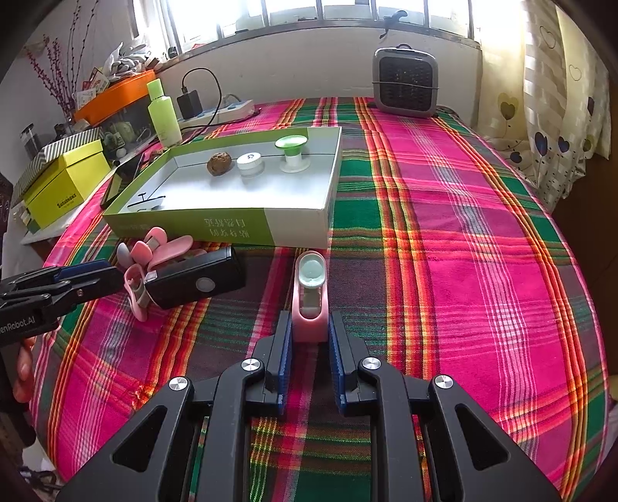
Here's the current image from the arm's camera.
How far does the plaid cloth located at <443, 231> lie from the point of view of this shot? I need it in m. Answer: 0.162
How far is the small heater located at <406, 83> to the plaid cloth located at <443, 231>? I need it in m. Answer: 0.317
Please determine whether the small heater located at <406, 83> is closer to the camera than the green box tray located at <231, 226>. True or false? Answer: False.
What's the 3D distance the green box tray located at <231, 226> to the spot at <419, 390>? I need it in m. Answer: 0.148
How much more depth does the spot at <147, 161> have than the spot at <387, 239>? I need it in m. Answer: 0.199
